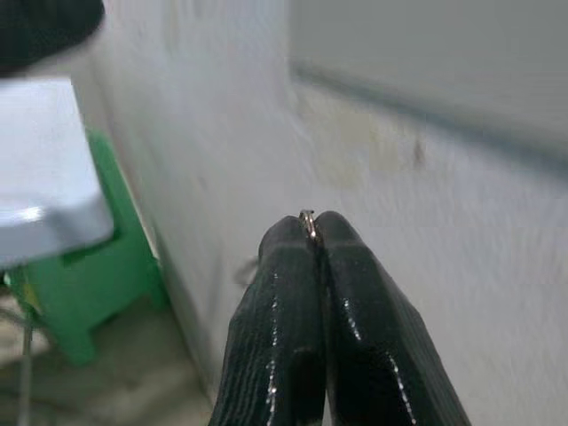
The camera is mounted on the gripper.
Q: which is deeper pixel [444, 377] or pixel [229, 100]
A: pixel [229, 100]
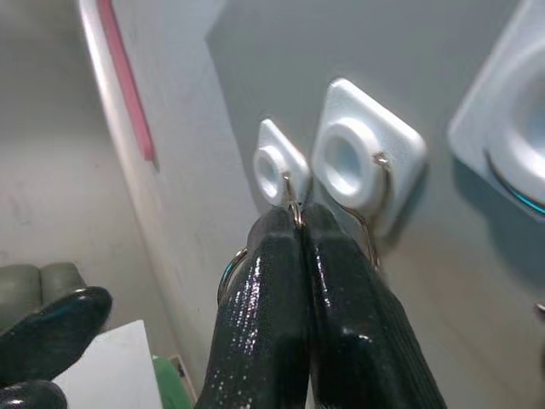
Q: which is deeper pixel [485, 114] or pixel [392, 91]
A: pixel [392, 91]
